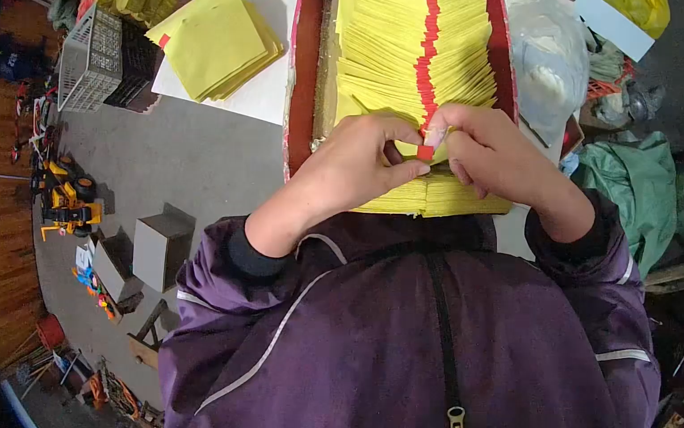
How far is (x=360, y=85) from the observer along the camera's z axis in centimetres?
26.8

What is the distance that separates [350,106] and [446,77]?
11.0 cm

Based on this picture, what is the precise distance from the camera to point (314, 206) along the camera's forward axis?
215 mm

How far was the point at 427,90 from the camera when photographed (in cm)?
26.1

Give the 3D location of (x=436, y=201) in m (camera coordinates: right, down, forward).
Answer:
(0.098, -0.013, 0.274)

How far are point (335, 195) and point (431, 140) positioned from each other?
107mm

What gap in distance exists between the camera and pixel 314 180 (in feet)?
0.691

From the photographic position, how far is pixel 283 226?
0.220m

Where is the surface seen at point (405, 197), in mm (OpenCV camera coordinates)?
(65, -17, 274)

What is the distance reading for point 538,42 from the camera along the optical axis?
338 millimetres

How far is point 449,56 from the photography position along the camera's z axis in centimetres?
25.0

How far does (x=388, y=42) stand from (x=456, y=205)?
0.641 feet

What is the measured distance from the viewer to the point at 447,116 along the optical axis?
219 mm

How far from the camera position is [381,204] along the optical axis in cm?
27.2

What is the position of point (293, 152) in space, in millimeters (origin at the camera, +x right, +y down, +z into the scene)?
(-61, -75, 329)
